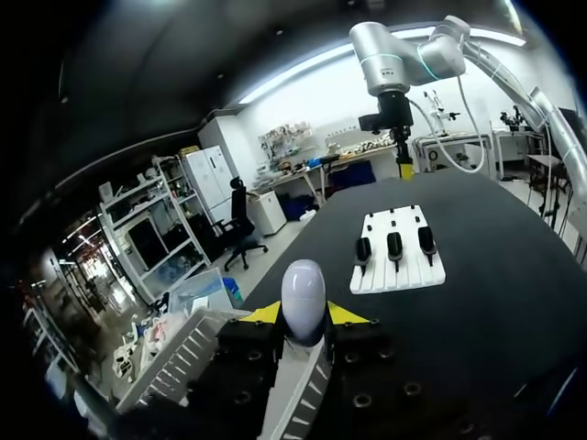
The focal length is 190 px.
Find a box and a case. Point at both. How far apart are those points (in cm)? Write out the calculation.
Box: at (183, 357), depth ~ 21.6 cm
Case: at (303, 294), depth ~ 9.1 cm
Offset across the image ~ 26.4 cm
Depth offset = 21.6 - 9.1 = 12.5 cm
Distance = sqrt(offset across the image**2 + depth offset**2) = sqrt(26.4**2 + 12.5**2) = 29.2 cm
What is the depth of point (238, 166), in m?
3.53
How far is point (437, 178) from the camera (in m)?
0.61
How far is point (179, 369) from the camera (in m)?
0.20
